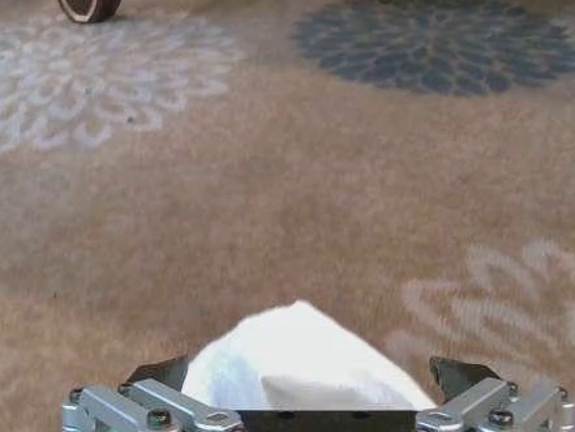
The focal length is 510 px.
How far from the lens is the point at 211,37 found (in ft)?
2.321

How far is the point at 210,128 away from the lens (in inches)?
20.09

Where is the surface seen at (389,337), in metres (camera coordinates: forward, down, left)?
(0.295, 0.071, -0.059)

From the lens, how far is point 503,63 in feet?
2.013

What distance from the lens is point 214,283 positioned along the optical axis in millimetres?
341

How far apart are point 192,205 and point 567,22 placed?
60.6 centimetres

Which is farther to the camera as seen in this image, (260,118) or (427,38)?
(427,38)

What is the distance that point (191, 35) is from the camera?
0.714 m

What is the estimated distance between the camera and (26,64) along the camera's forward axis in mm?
649

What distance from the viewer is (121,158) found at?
18.37 inches

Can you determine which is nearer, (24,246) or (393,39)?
(24,246)

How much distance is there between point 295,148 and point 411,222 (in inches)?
5.65

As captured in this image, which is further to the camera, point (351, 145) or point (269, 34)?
point (269, 34)

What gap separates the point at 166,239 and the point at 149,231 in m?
0.017

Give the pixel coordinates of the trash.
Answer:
(299,355)

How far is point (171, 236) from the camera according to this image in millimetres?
380

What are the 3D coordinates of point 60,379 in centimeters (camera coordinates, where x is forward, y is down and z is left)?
(28.2, 9.2, 12.8)

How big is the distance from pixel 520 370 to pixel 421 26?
0.564 meters
